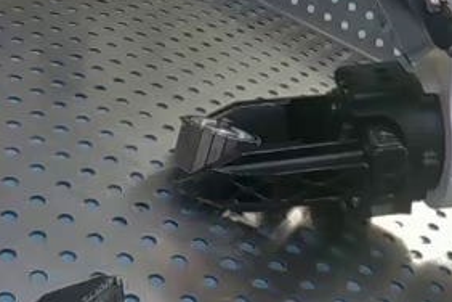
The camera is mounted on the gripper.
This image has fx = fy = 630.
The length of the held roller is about 3.8 centimetres.
